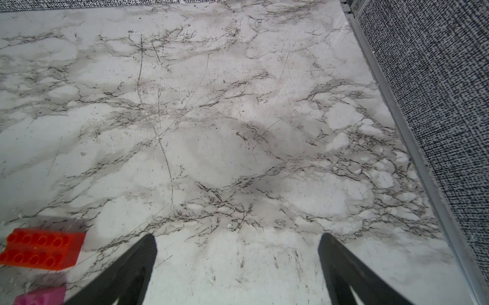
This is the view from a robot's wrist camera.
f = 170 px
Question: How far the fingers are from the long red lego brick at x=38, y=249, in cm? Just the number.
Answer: 23.0

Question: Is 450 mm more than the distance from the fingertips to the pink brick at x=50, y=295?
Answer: Yes.

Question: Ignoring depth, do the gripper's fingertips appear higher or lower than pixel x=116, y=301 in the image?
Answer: Higher.

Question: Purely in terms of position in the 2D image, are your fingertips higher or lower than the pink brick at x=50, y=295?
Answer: Higher.

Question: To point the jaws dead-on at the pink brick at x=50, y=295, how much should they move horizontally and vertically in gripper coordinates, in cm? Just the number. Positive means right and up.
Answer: [-18.6, -10.9]

